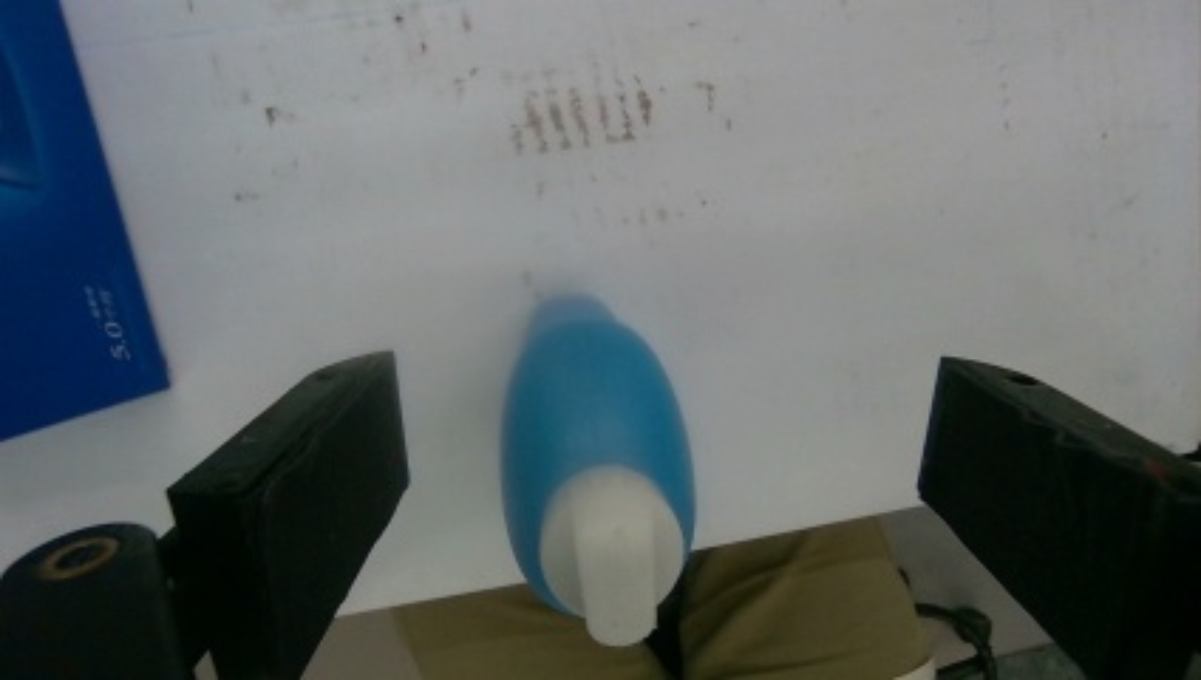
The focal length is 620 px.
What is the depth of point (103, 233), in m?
0.274
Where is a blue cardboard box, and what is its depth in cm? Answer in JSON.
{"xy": [80, 358], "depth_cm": 24.8}
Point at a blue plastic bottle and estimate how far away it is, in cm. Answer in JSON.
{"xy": [593, 454], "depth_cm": 15.3}
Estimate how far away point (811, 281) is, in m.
0.330
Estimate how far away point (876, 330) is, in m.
0.337
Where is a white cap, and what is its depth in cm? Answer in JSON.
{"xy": [610, 528], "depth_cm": 13.3}
